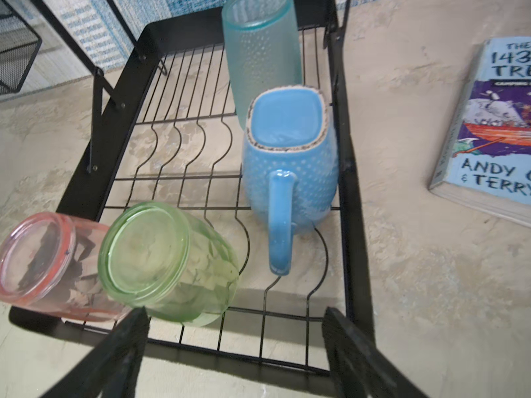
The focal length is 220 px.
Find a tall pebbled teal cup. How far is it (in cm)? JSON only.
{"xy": [261, 58], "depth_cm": 19.2}
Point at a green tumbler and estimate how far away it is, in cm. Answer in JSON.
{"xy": [161, 262], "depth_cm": 14.1}
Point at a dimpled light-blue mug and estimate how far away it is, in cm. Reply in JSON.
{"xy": [292, 179], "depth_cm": 13.9}
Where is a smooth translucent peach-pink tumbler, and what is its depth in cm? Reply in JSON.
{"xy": [33, 262], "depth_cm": 16.2}
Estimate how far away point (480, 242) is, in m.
0.198
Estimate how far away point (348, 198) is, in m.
0.194
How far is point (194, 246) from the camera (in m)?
0.147
